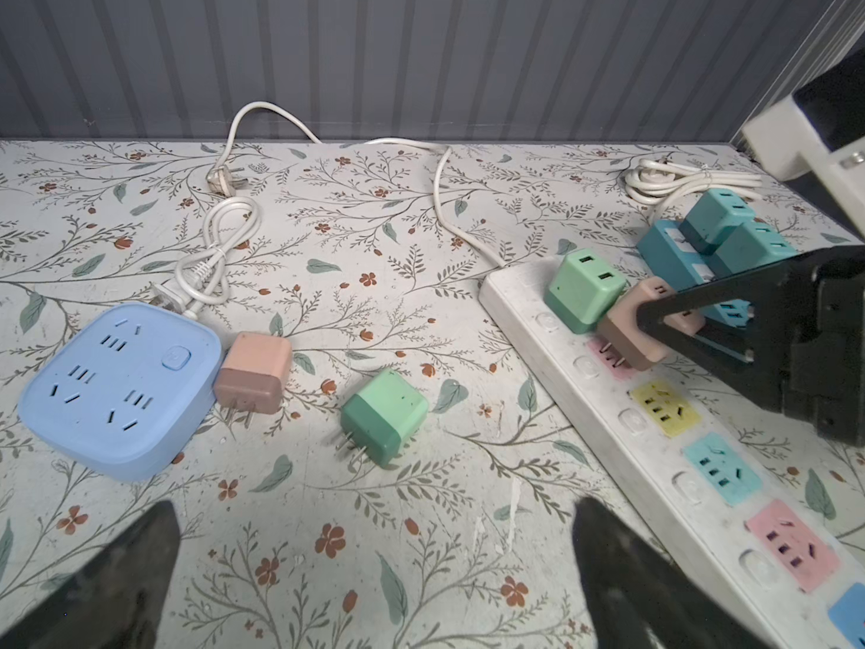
Question: If you sort the loose pink plug located at (251, 370) and the loose green plug located at (381, 417) by x ascending, which is at index 0, the loose green plug located at (381, 417) or the loose pink plug located at (251, 370)?
Answer: the loose pink plug

Question: Does hugging the left side of the frame give more or less clearance from the blue square socket block located at (122, 385) than hugging the right side?
Answer: less

Question: If the wrist camera were rolled a half turn about its viewing axis before the shot, which side of the loose green plug located at (381, 417) would the loose pink plug located at (251, 370) appear on, right or left?
Answer: right

